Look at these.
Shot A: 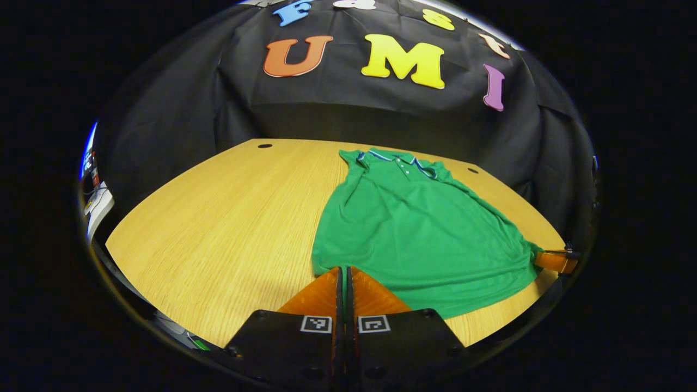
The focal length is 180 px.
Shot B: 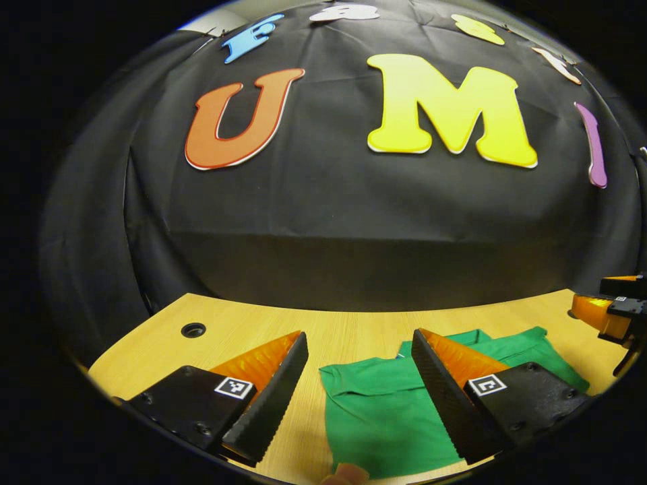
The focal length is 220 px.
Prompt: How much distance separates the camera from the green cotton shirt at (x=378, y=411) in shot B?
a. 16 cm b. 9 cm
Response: a

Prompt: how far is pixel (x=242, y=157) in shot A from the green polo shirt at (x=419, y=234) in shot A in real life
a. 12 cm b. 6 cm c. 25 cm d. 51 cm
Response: d

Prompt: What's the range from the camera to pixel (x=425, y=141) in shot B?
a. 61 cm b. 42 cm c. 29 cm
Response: c

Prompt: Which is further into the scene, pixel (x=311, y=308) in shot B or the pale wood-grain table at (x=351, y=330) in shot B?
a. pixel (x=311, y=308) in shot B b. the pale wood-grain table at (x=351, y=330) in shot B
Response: a

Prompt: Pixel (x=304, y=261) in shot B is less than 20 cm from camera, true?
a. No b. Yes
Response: a

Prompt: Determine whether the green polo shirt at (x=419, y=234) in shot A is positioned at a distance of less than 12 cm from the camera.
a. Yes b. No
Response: b

